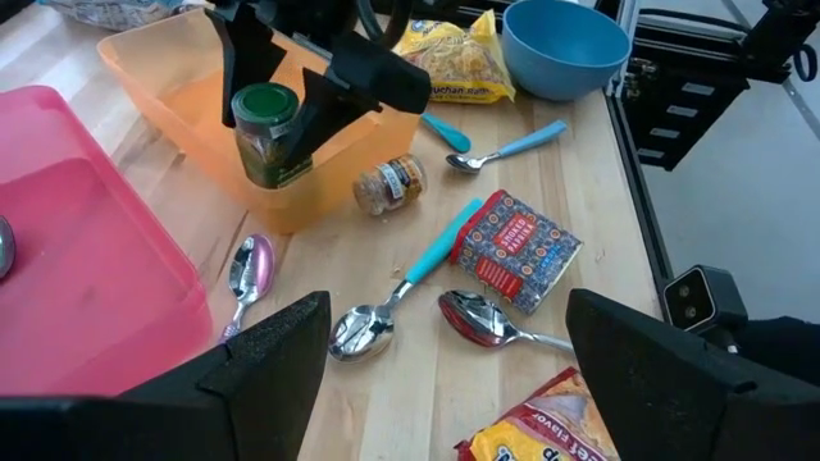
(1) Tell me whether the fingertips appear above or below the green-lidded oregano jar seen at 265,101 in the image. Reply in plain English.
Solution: In the image, the fingertips are below the green-lidded oregano jar seen at 265,101.
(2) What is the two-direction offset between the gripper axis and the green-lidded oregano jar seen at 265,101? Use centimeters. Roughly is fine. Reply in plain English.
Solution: Move 11 centimeters left and 4 centimeters up.
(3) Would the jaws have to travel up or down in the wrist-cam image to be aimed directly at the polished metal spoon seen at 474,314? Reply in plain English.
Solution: Down.
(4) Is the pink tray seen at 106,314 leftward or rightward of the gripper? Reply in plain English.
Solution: left
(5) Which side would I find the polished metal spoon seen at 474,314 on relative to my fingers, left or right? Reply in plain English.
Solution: The polished metal spoon seen at 474,314? right.
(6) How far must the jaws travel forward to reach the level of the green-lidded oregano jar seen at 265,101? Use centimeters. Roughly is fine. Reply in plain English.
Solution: Around 20 centimeters forward.
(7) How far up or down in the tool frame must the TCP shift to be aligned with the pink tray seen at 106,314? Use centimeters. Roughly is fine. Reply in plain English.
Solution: Shift 10 centimeters down.
